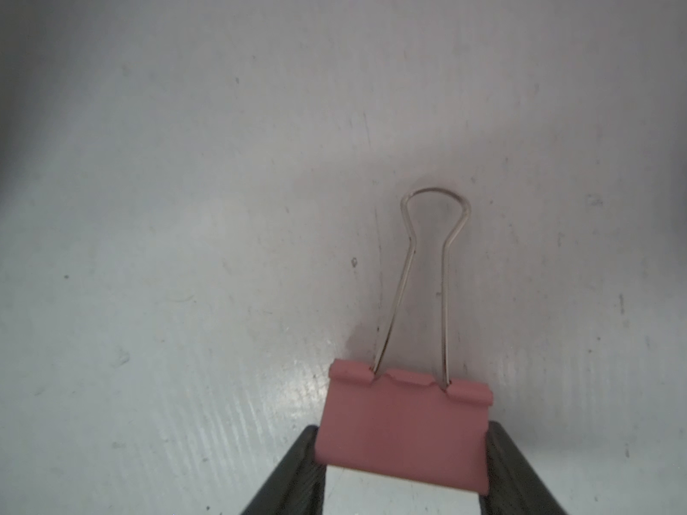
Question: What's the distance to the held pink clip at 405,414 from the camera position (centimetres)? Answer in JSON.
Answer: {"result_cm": 7.9}

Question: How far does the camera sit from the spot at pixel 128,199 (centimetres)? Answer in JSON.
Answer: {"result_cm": 10.7}

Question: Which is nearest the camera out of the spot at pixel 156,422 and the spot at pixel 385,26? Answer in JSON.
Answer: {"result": "spot at pixel 385,26"}

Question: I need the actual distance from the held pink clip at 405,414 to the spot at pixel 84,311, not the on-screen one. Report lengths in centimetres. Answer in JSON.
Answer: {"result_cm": 12.1}

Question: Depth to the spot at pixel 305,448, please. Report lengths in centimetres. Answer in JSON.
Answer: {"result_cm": 8.0}

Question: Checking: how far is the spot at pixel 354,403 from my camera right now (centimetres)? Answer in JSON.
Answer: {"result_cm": 8.2}

